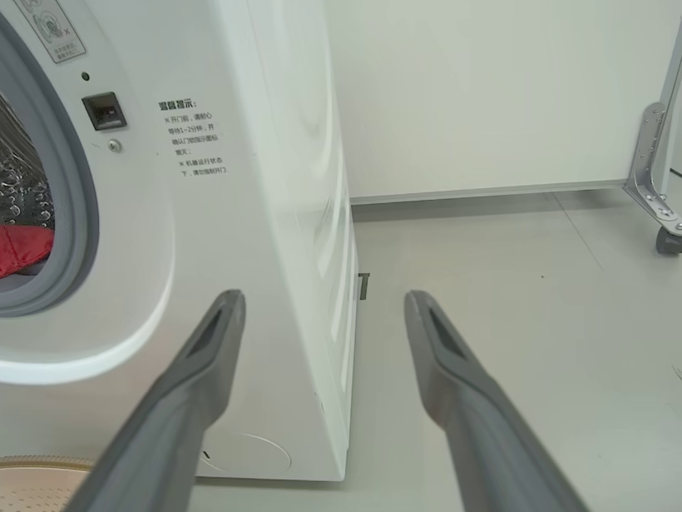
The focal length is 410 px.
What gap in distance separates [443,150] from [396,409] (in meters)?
0.522

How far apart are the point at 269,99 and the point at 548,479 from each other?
0.247 metres

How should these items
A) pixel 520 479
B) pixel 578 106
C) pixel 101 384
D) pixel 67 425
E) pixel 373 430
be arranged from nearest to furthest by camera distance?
pixel 520 479, pixel 101 384, pixel 67 425, pixel 373 430, pixel 578 106

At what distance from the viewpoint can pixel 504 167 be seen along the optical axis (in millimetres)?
862

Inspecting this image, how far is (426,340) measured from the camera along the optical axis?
0.301 ft

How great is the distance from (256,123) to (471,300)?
1.922 feet

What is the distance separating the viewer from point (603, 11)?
673 mm

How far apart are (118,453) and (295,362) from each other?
286 mm

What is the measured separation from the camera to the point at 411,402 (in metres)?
0.572

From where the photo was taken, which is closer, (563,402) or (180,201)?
(180,201)

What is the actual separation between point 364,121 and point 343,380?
52.1cm

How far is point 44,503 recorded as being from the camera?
413 millimetres

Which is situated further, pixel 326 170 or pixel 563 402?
pixel 563 402

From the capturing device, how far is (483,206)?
965 millimetres

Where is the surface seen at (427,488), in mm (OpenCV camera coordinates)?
(100, 270, 478)

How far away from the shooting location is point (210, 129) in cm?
22.4

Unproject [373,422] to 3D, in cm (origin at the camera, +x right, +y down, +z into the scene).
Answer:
(4.4, 22.4, 55.2)

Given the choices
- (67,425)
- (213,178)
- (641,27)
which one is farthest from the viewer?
(641,27)

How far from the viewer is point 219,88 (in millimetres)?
211

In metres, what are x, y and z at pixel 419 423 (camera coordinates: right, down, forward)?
(0.103, 0.220, 0.545)

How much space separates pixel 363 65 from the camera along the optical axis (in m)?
0.749

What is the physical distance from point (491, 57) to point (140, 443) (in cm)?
81.7

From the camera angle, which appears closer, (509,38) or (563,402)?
(563,402)
